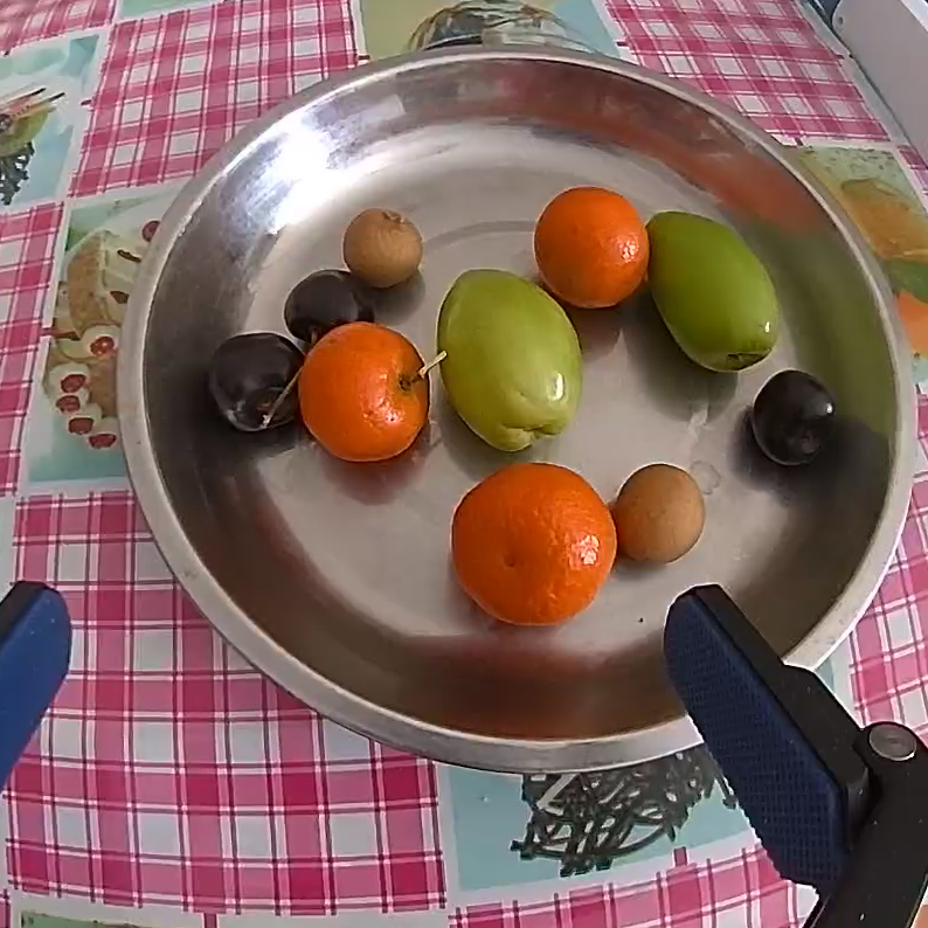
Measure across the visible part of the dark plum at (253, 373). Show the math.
Real size ~ 2.9 cm
Endpoints: (247, 432), (259, 332)
Size in the image = sqrt((259 - 247)**2 + (432 - 332)**2) = 101 px
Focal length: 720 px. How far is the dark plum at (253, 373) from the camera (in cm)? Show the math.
Distance from the camera = focal length * real size / size in the image = 720 * 2.9 / 101 = 20.7 cm
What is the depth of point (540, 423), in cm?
18.0
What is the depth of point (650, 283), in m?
0.209
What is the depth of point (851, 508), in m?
0.164
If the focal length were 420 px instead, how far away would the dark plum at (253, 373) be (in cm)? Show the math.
Distance from the camera = focal length * real size / size in the image = 420 * 2.9 / 101 = 12.1 cm
